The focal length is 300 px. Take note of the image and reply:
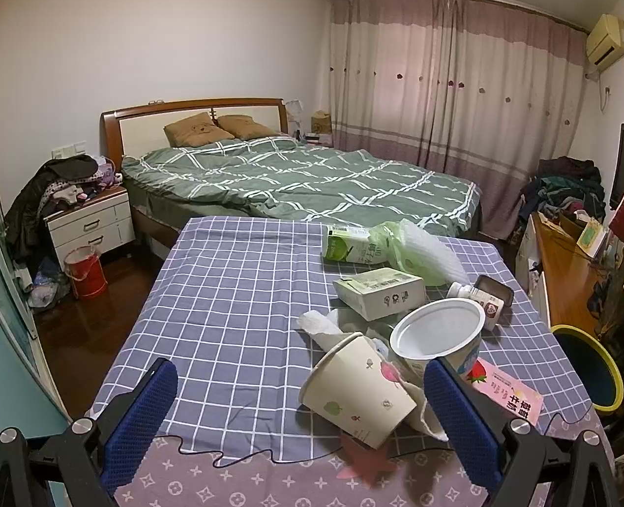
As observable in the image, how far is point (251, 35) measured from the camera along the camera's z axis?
2.380 meters

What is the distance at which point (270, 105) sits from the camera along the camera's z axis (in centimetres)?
288.6

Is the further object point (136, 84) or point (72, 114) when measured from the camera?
point (136, 84)

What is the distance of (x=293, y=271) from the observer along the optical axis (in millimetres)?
474

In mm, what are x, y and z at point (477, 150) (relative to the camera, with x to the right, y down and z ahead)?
(1661, -1059, 2598)

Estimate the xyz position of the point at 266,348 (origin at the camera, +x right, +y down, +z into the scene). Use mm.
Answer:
(-51, 107, 328)

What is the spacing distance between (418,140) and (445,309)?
309.4cm

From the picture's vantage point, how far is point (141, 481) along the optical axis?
166 millimetres

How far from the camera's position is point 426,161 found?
2.959 m

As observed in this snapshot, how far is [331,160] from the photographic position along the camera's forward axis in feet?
7.068

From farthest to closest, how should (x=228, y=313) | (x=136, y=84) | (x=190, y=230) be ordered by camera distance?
(x=136, y=84)
(x=190, y=230)
(x=228, y=313)

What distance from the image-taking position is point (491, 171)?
255.6 centimetres

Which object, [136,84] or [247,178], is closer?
[247,178]

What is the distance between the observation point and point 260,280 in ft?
1.466

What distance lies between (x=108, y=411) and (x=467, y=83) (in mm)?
3366

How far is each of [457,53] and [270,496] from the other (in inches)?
136.44

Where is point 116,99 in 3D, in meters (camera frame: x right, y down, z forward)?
(-1.403, -1.178, 1.676)

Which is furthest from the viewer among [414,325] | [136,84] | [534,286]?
[136,84]

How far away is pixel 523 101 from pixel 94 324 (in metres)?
3.823

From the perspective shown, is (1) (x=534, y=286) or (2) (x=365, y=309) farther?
(1) (x=534, y=286)

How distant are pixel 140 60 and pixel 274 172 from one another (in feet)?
4.821

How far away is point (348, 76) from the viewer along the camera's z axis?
3.092m

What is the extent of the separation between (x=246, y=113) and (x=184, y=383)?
2.869m
